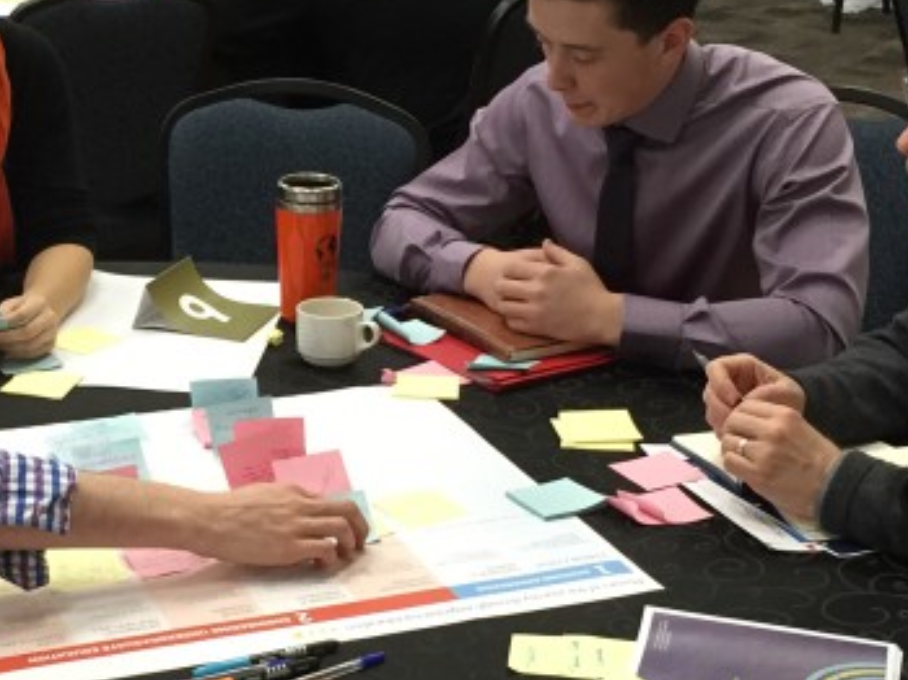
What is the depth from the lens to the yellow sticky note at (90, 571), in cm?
197.4
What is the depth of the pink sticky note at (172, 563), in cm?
197.9
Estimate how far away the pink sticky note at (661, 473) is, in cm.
216.2
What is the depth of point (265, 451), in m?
2.201
